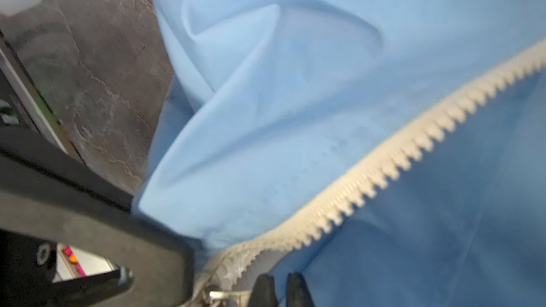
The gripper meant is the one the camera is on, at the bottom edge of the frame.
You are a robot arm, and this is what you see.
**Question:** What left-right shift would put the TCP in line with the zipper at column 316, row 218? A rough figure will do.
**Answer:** Right: 1 centimetre.

